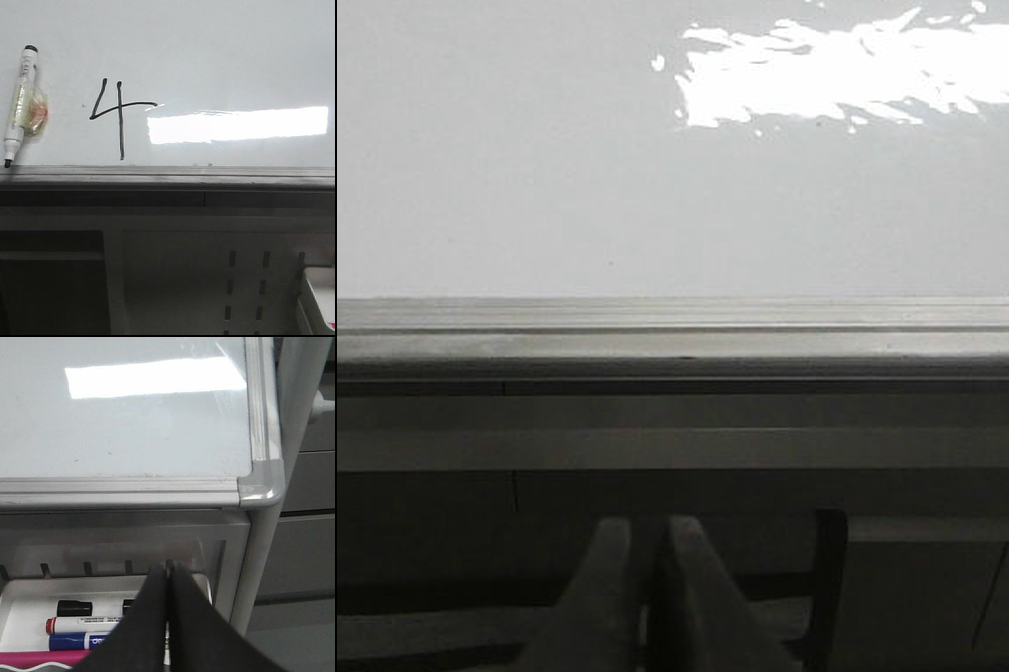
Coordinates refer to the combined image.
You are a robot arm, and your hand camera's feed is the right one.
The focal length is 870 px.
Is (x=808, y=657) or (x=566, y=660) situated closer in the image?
(x=566, y=660)

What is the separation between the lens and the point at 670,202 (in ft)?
0.780

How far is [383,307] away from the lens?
0.232 metres

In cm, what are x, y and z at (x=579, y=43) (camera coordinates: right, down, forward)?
(-2.6, -8.2, 24.5)

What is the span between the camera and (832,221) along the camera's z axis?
0.237 metres

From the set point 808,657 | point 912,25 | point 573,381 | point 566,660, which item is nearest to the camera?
point 566,660

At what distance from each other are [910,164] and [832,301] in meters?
0.044

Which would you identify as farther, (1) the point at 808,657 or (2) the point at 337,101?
(1) the point at 808,657

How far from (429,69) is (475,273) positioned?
6.0 centimetres

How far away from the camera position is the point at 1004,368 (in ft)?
0.751

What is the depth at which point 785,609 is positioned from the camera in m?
0.352

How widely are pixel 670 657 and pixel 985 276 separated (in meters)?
0.174

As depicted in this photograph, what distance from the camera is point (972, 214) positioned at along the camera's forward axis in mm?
238

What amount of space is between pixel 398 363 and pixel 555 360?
0.042m

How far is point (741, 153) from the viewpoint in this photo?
24.0 centimetres

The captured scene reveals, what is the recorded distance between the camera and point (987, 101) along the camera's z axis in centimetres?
24.4

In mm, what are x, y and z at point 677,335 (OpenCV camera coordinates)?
(1, 0, 232)
